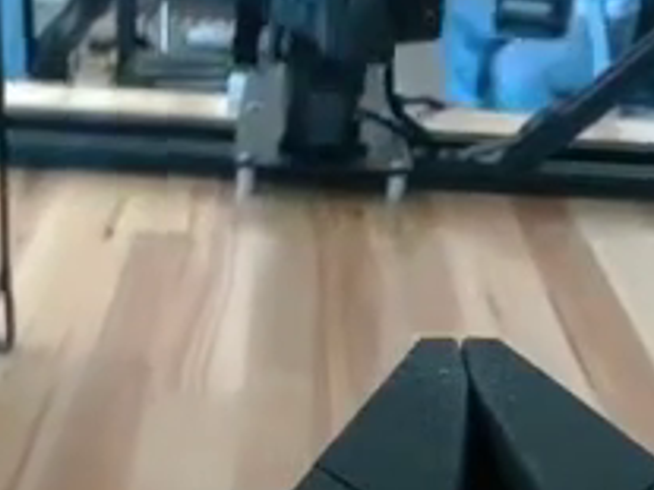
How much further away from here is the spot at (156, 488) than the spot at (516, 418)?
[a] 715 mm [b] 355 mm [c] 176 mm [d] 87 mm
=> b
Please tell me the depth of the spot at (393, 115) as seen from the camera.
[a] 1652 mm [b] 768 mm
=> b
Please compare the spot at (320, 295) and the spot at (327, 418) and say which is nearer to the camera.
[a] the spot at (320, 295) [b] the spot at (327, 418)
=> b
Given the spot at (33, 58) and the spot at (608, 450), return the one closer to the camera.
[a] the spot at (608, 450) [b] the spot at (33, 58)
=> a
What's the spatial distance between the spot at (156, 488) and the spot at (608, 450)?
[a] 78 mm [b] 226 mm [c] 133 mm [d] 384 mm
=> d
